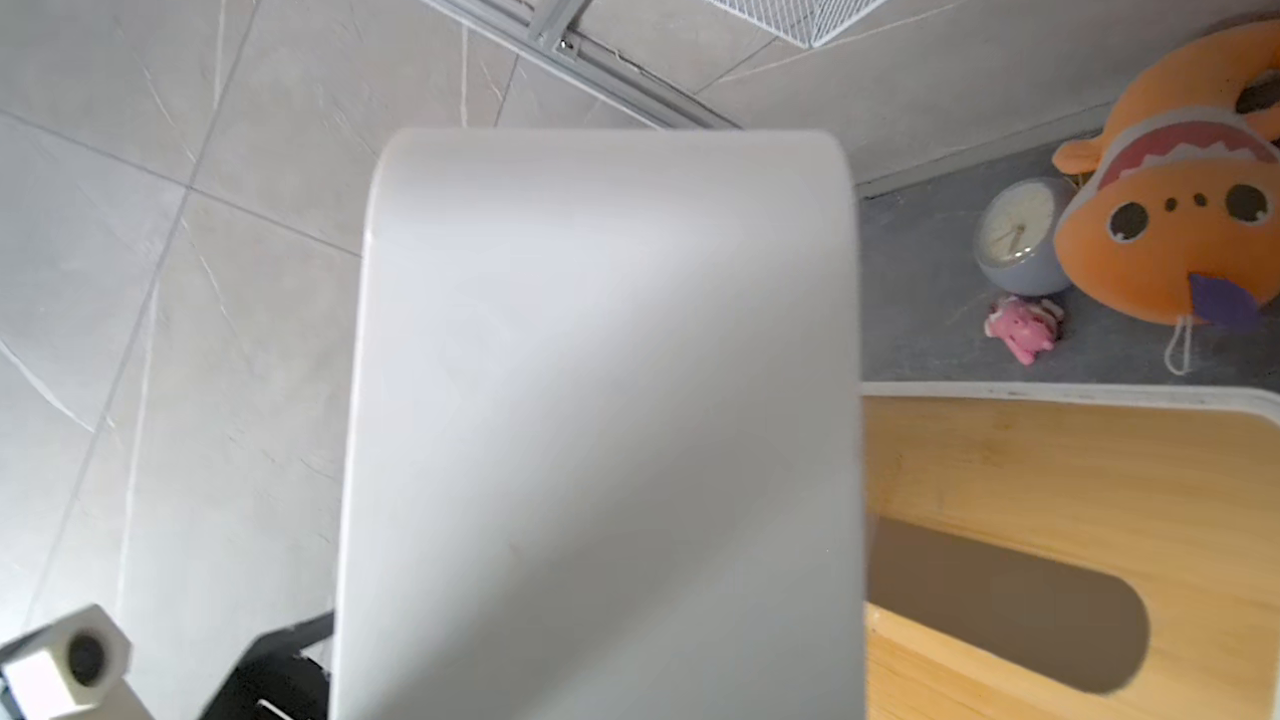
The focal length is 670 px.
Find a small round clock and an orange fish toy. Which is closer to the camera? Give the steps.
Small round clock: pixel (1023, 216), depth ≈ 54.0 cm
Orange fish toy: pixel (1191, 228), depth ≈ 38.5 cm
Depths: 38.5 < 54.0
Closer: orange fish toy
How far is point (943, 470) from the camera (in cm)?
23.1
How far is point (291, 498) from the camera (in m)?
0.669
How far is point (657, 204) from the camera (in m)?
0.072
